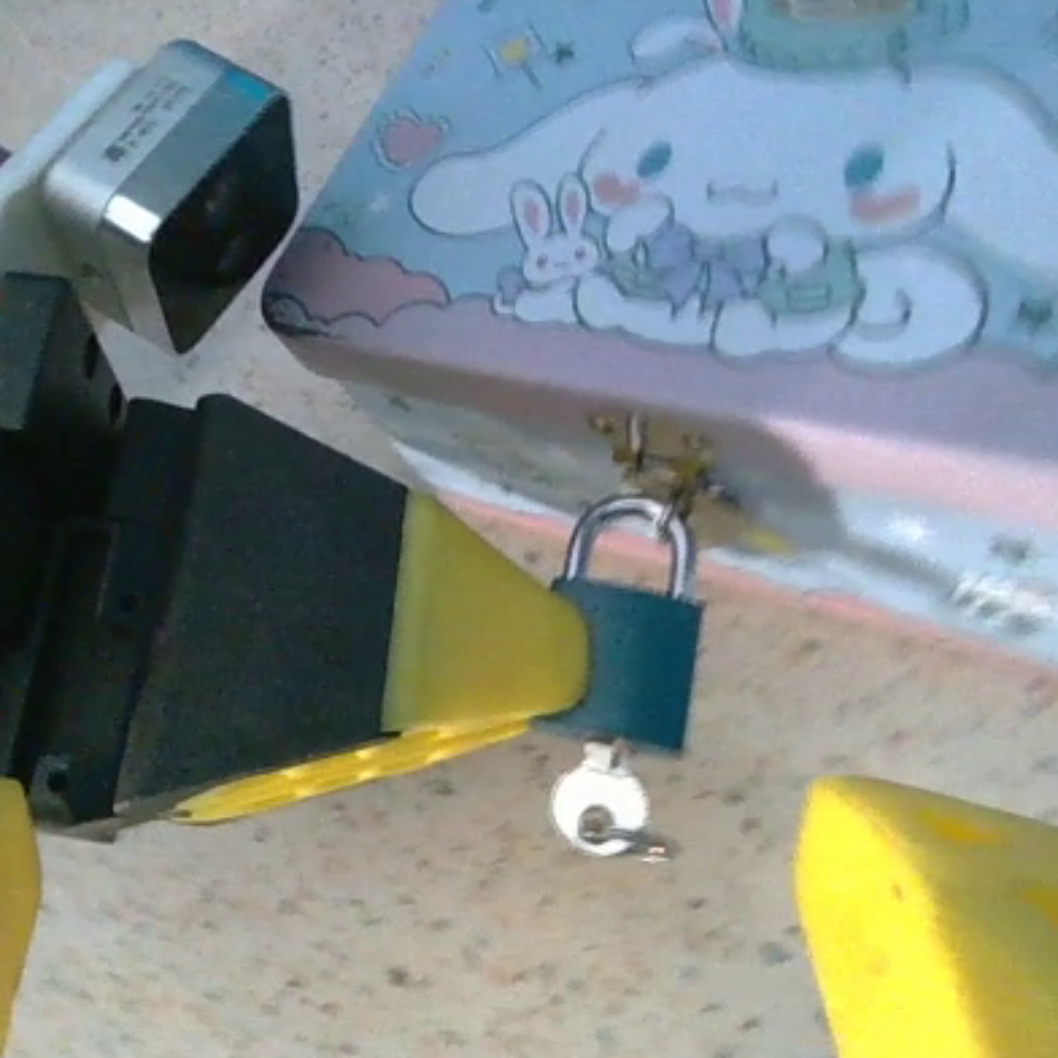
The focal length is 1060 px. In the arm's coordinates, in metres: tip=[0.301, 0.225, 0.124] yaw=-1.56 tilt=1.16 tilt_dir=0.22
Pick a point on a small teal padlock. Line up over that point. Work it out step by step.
Small teal padlock: pixel (638, 659)
Spot straight below the gripper: (715, 1025)
Offset right in the image ~ 0.007 m (measured parallel to the ground, though from here the point appears left of the landing spot)
Offset up in the image ~ 0.043 m
Image right, in the arm's axes = (cos(yaw), sin(yaw)) = (cos(-1.56), sin(-1.56)) = (0.011, -1.000)
Image up, in the arm's axes = (-sin(yaw), cos(yaw)) = (1.000, 0.011)
Move = offset right * image right + offset up * image up = 0.007 * (0.011, -1.000) + 0.043 * (1.000, 0.011) = (0.043, -0.007) m
Goal = tip + move = (0.301, 0.225) + (0.043, -0.007) = (0.344, 0.218) m
Distance to move = sqrt(0.043**2 + (-0.007)**2) = 0.044 m
Lined up already (within 0.02 m)? 0.044 >= 0.02, so no
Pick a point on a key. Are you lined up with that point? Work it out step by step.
Key: pixel (603, 805)
Spot straight below the gripper: (715, 1025)
Offset right in the image ~ -0.003 m
Offset up in the image ~ 0.024 m
Image right, in the arm's axes = (cos(yaw), sin(yaw)) = (cos(-1.56), sin(-1.56)) = (0.011, -1.000)
Image up, in the arm's axes = (-sin(yaw), cos(yaw)) = (1.000, 0.011)
Move = offset right * image right + offset up * image up = -0.003 * (0.011, -1.000) + 0.024 * (1.000, 0.011) = (0.024, 0.003) m
Goal = tip + move = (0.301, 0.225) + (0.024, 0.003) = (0.325, 0.228) m
Distance to move = sqrt(0.024**2 + 0.003**2) = 0.024 m
Lined up (within 0.02 m)? 0.024 >= 0.02, so no
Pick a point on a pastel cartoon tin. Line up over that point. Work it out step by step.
Pastel cartoon tin: pixel (827, 187)
Spot straight below the gripper: (715, 1025)
Offset right in the image ~ 0.053 m
Offset up in the image ~ 0.099 m
Image right, in the arm's axes = (cos(yaw), sin(yaw)) = (cos(-1.56), sin(-1.56)) = (0.011, -1.000)
Image up, in the arm's axes = (-sin(yaw), cos(yaw)) = (1.000, 0.011)
Move = offset right * image right + offset up * image up = 0.053 * (0.011, -1.000) + 0.099 * (1.000, 0.011) = (0.100, -0.052) m
Goal = tip + move = (0.301, 0.225) + (0.100, -0.052) = (0.401, 0.173) m
Distance to move = sqrt(0.100**2 + (-0.052)**2) = 0.113 m
Lined up already (within 0.02 m)? 0.113 >= 0.02, so no
